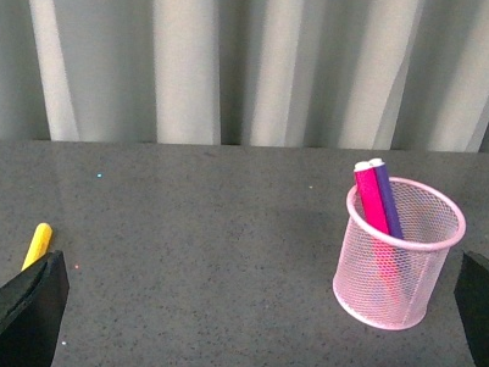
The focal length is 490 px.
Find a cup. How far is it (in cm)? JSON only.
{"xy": [401, 257], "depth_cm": 36.0}
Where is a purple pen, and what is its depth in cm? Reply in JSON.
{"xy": [387, 195], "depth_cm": 37.8}
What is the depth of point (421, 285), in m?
0.380
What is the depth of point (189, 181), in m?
0.595
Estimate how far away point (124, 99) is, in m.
0.662
